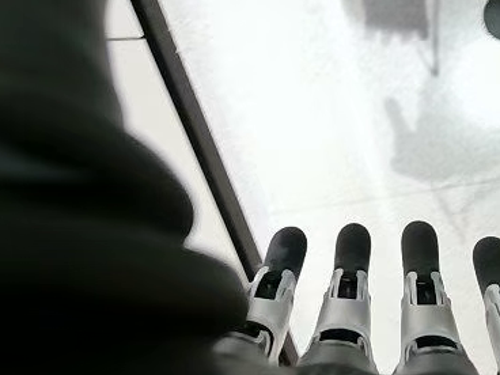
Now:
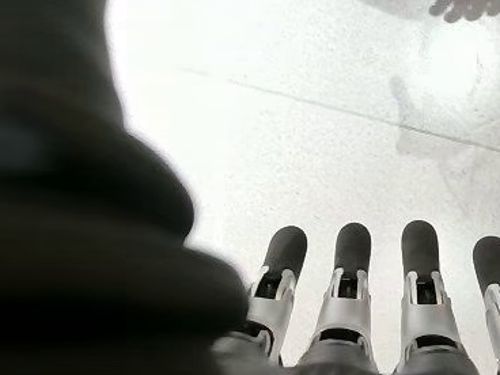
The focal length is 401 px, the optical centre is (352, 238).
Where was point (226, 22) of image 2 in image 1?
[371, 136]
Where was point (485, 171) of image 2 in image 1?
out of view
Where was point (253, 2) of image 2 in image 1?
[393, 108]
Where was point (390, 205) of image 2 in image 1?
out of view
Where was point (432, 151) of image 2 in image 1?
out of view
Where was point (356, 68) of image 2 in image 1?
out of view
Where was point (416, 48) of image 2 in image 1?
out of view
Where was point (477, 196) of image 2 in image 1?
out of view
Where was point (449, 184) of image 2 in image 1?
out of view
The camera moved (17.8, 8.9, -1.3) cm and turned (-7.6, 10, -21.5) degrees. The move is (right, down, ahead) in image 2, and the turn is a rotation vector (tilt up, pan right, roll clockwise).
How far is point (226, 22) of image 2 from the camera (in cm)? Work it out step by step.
Match in image 1: (371, 136)
Lens distortion: small
With the camera's turn undone = (371, 136) rotated by (7.6, -10, 21.5) degrees = (350, 80)
Parallax in x = 350 - 226 = 124 px
Pixels from centre = 350 - 352 = -2 px
Depth = (focal length · move right - pixels from centre · move ahead) / parallax = (401 · 17.8 - (-2) · (-1.3)) / 124 = (7137.8 - 2.6) / 124 = 7135.2 / 124 = 57.5 cm
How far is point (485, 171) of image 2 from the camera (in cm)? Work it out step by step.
Match in image 1: out of view, so can't triangulate
Estimated depth ≈ 59.2 cm
